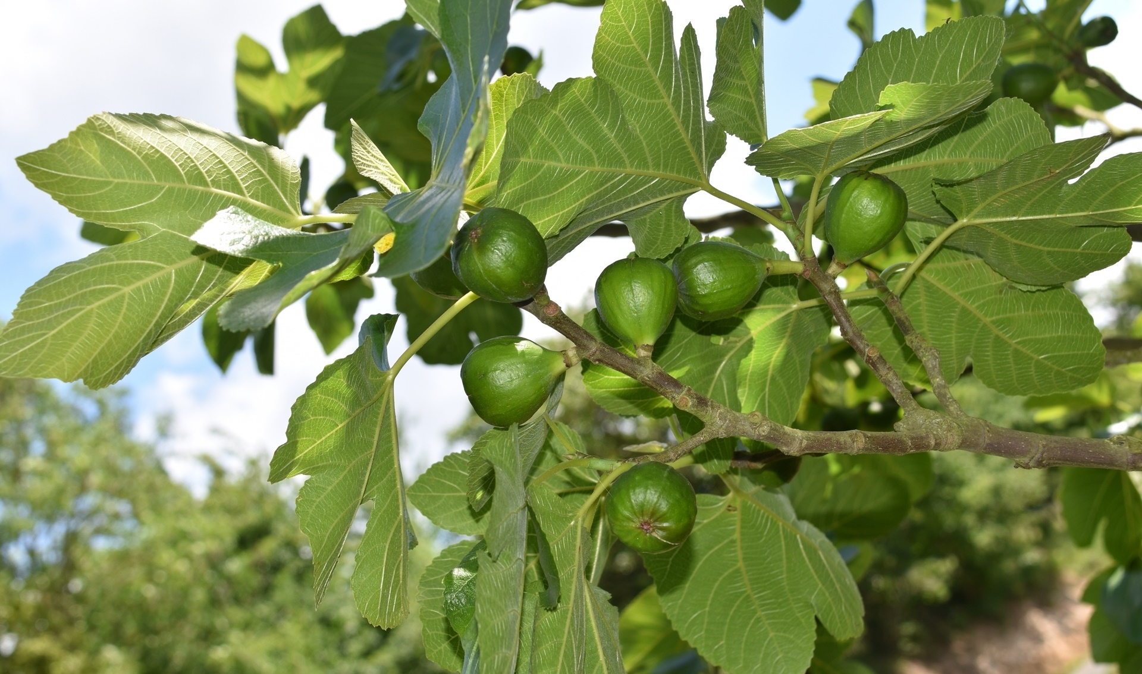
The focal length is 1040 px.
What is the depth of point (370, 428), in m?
0.474
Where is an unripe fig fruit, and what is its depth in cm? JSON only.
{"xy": [510, 378], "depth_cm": 43.5}
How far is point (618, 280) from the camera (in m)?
0.448
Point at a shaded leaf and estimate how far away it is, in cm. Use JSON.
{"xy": [352, 475], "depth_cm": 47.0}
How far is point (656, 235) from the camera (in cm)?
49.7
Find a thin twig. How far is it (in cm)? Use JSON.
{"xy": [860, 339], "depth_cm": 47.9}
